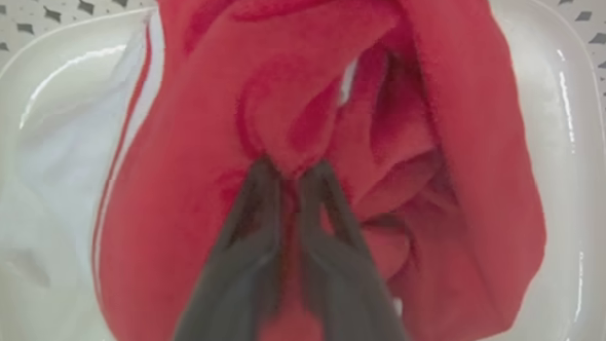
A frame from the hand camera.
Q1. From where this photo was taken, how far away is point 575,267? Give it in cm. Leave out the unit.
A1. 24.3

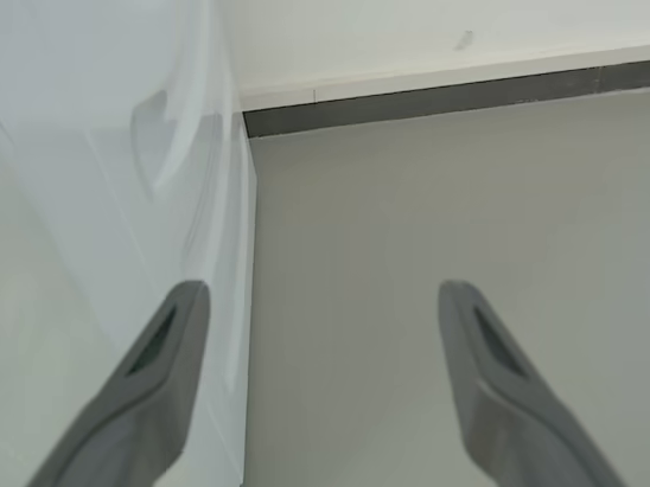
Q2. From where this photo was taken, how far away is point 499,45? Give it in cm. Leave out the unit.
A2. 81.0

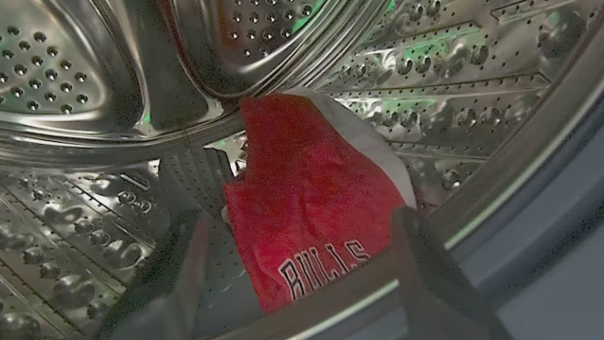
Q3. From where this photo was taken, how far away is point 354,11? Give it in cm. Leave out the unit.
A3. 45.5

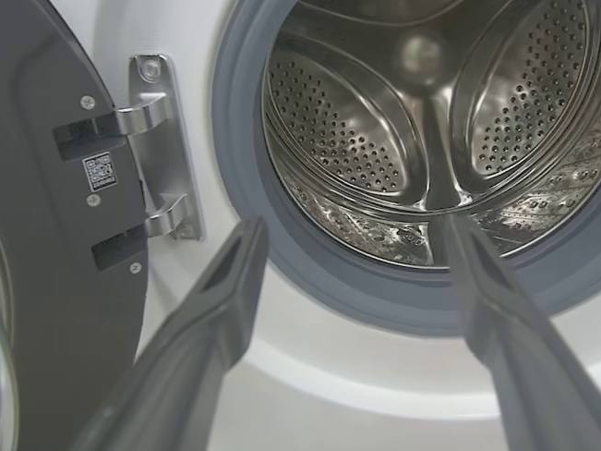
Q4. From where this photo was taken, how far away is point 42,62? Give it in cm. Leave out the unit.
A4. 25.1

